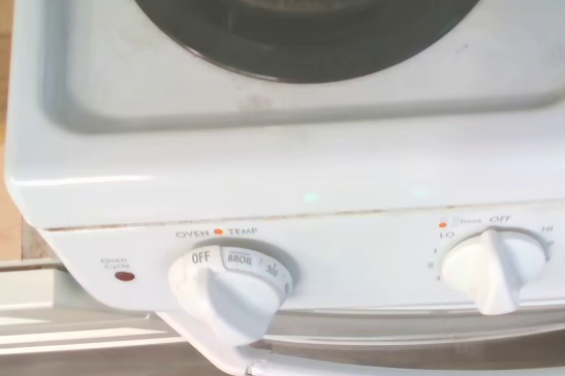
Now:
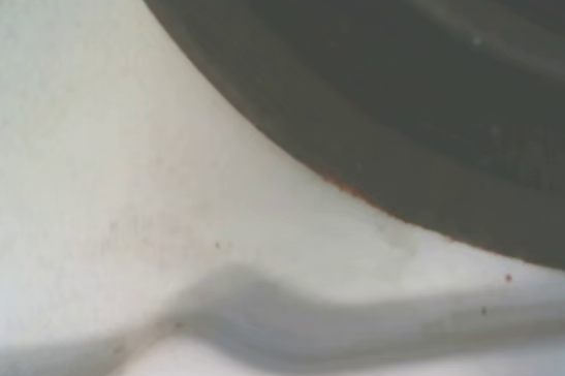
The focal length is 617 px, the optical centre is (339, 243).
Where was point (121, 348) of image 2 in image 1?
[556, 97]
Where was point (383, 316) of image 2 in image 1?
out of view
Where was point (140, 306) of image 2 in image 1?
[563, 82]
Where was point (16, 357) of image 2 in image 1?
[513, 99]
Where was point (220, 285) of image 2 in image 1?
out of view
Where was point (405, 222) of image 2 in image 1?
out of view
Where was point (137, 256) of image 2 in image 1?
[562, 62]
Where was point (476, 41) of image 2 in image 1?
out of view
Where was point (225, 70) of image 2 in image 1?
out of view
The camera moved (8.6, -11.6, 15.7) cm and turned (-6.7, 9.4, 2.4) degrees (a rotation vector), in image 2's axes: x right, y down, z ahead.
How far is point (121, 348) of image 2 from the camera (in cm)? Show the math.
Match in image 1: (556, 97)
Lens distortion: small
Corrected for the turn = (556, 97) rotated by (6.7, -9.4, -2.4) degrees = (445, 19)
Parallax in y = 19 - 348 = -329 px
Pixels from centre = 19 - 243 = -224 px
Depth = (focal length × move down - pixels from centre × move ahead) / parallax = (617 × (-11.6) - (-224) × 15.7) / (-329) = (-7157.2 - (-3516.8)) / (-329) = -3640.4 / (-329) = 11.1 cm
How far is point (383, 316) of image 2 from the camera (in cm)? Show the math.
Match in image 1: out of view, so can't triangulate
Estimated depth ≈ 12.1 cm
